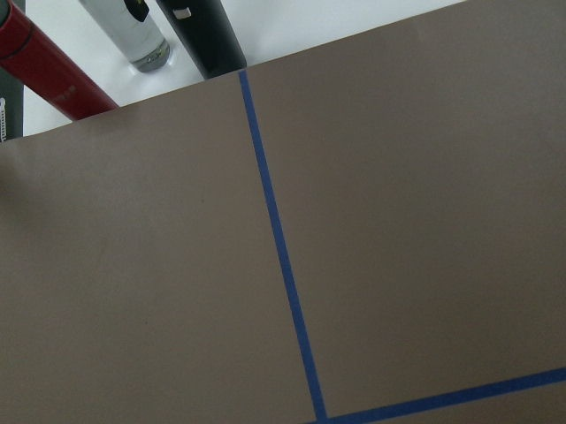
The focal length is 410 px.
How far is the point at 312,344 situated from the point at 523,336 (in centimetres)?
18.2

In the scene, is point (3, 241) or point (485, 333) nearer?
point (485, 333)

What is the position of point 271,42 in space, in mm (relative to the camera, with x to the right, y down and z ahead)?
(-18, -267, 640)

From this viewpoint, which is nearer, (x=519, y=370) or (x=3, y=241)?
(x=519, y=370)

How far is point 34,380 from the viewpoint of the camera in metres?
0.422

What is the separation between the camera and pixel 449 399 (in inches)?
13.71

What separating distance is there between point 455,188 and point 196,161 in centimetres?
27.7

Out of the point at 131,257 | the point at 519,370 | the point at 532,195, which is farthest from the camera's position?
the point at 131,257

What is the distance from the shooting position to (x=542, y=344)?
1.140ft

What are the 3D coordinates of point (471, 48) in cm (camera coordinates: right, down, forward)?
(20.6, -18.2, 44.9)

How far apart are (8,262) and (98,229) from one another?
0.380ft

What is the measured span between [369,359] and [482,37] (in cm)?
36.5

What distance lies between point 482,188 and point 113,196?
39.6 cm

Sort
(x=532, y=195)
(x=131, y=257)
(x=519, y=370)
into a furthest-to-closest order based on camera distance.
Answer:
1. (x=131, y=257)
2. (x=532, y=195)
3. (x=519, y=370)

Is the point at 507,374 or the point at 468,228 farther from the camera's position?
the point at 468,228

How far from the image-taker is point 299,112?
464 mm

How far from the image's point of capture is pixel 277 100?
0.475m

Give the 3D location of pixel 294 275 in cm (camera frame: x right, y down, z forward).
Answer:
(1.0, 6.0, 40.7)

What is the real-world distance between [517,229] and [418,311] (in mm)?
120

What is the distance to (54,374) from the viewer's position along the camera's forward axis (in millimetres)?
420

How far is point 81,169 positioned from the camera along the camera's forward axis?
49.4cm

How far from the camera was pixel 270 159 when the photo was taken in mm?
453

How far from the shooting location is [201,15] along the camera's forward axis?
49.8cm
